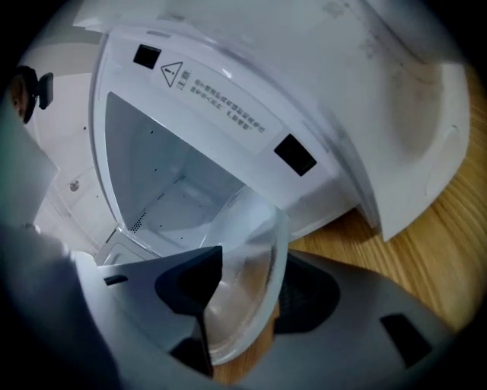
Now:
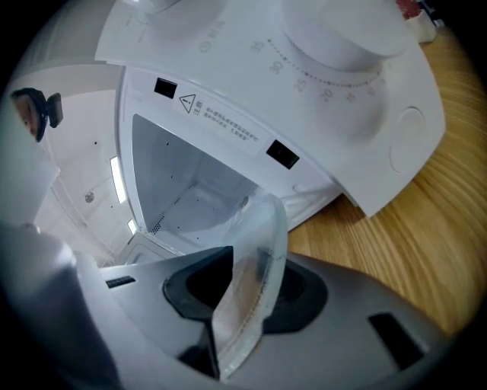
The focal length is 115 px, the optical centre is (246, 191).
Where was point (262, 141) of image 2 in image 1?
[271, 133]
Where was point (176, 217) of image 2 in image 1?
[160, 214]
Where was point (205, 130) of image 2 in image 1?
[190, 111]
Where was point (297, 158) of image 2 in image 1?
[314, 162]
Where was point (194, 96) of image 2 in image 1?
[180, 64]
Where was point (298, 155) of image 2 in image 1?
[316, 158]
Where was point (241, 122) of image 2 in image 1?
[243, 103]
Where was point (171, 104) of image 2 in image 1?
[150, 76]
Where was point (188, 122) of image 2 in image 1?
[169, 100]
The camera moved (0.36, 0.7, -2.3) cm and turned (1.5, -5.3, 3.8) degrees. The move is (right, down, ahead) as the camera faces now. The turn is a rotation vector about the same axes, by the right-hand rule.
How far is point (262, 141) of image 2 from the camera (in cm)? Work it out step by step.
Match in image 1: (271, 133)
Lens distortion: too large to triangulate
Depth by eye ~ 7.2 cm
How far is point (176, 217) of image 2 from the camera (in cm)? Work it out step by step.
Match in image 1: (160, 214)
Lens distortion: too large to triangulate
Depth by eye ~ 29.7 cm
